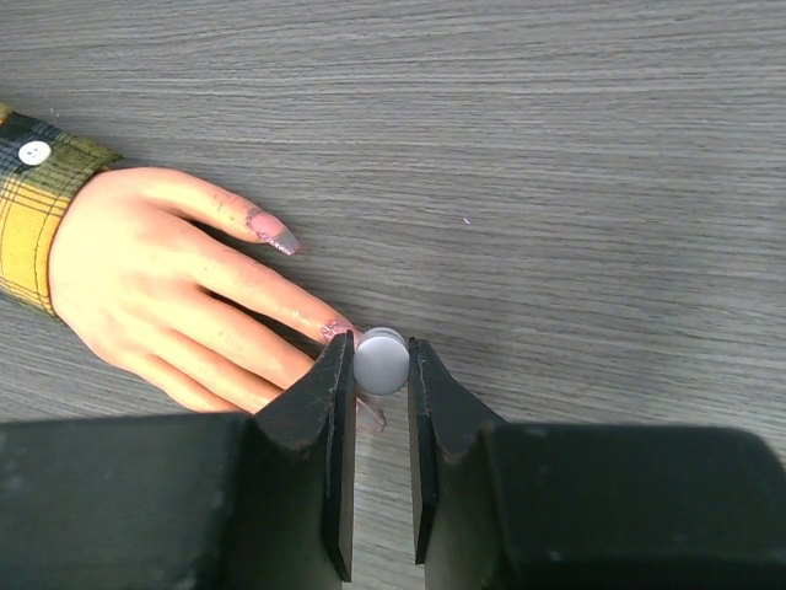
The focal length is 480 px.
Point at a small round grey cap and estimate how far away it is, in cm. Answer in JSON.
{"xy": [381, 361], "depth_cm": 12.7}
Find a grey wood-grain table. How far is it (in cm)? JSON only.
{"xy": [590, 148], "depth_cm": 17.1}
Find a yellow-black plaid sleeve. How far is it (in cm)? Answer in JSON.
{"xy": [31, 209], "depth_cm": 19.8}
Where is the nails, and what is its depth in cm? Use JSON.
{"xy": [273, 234], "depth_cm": 18.6}
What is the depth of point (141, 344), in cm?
18.9
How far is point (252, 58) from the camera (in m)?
0.225
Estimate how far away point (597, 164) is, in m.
0.169
